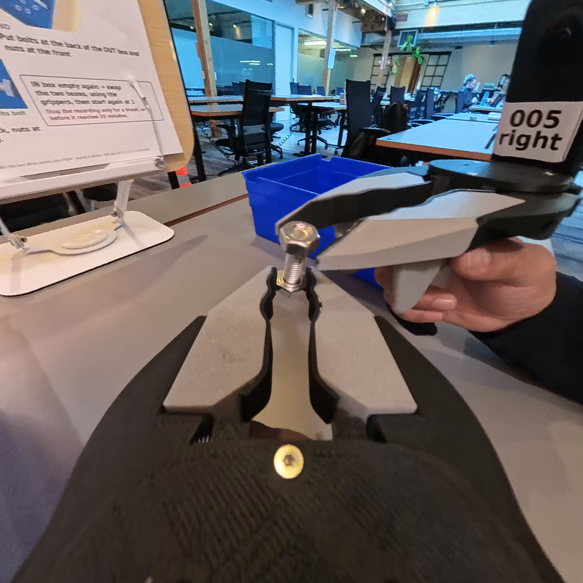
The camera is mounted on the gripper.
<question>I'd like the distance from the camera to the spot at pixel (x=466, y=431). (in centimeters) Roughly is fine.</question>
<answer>around 6 cm</answer>
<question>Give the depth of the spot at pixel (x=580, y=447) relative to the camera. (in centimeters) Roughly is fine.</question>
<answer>around 18 cm</answer>
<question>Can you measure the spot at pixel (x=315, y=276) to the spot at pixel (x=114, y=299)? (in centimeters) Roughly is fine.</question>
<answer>around 28 cm</answer>
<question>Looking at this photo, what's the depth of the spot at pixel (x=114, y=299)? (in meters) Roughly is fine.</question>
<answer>around 0.29 m</answer>
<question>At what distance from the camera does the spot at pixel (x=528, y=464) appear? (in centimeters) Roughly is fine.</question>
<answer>around 18 cm</answer>
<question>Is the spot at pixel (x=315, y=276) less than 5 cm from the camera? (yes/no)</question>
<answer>no</answer>
